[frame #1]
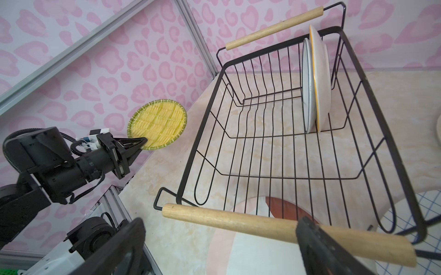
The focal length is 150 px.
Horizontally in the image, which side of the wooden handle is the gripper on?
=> left
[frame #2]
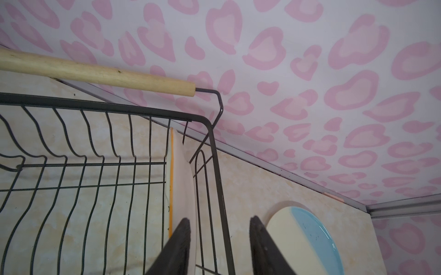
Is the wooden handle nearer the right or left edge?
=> left
